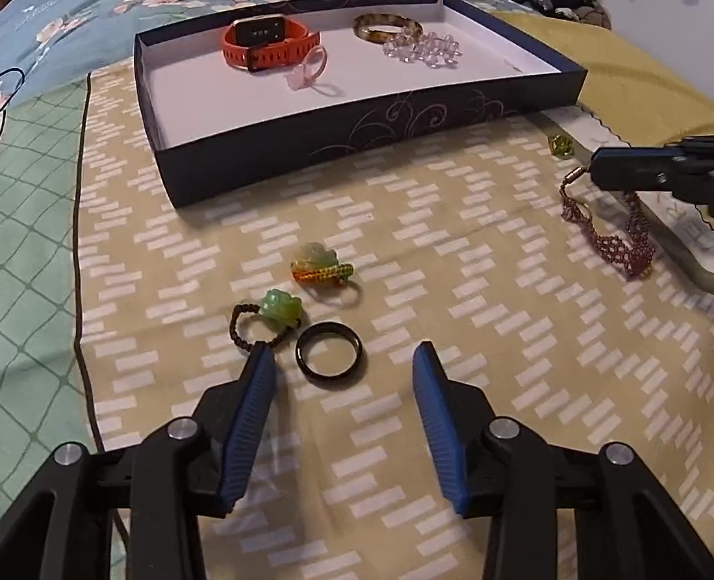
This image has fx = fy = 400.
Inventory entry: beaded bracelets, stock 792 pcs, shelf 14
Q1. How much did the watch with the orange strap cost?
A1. Can't tell from the photo.

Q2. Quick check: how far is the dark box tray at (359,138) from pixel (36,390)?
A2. 0.182m

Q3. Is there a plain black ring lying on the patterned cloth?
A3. Yes, a plain black ring is lying on the cloth.

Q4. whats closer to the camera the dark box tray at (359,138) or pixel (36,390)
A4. Pixel (36,390)

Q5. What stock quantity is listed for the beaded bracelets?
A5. 792 pcs

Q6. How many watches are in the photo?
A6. There is one watch.

